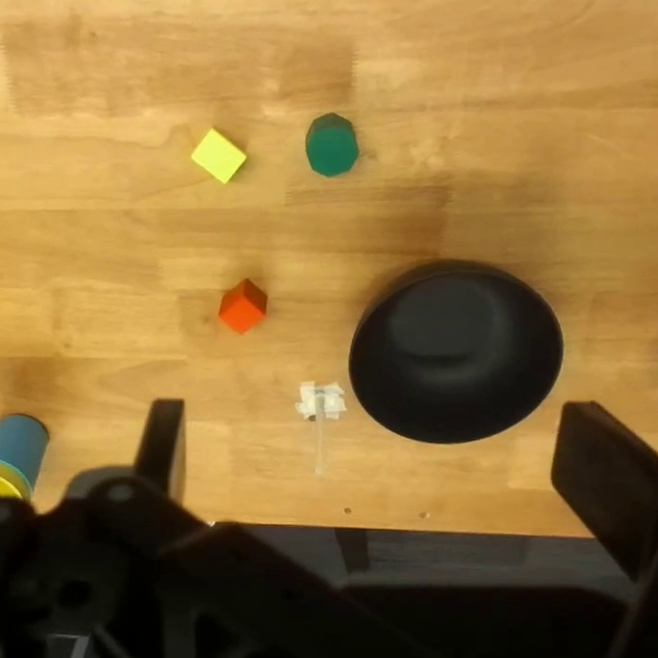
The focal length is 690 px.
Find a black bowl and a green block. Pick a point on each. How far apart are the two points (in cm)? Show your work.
Black bowl: at (455, 357), depth: about 63.9 cm
Green block: at (333, 152), depth: about 51.1 cm
Offset across the image: about 20.1 cm
Depth offset = 63.9 - 51.1 = 12.8 cm
Straight-line distance = sqrt(offset across the image^2 + depth offset^2) = sqrt(20.1^2 + 12.8^2) = 23.8 cm
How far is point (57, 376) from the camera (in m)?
0.698
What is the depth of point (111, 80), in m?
0.543
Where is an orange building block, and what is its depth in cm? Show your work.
Position in the image: (245, 300)
Edge pixels: (226, 323), (259, 290)
Apparent size = sqrt((259 - 226)^2 + (323 - 290)^2) = 47 px
Physical size: about 4.2 cm
Depth = focal length * physical size / apparent size = 690 * 4.2 / 47 = 61.7 cm
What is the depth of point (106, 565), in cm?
11.1
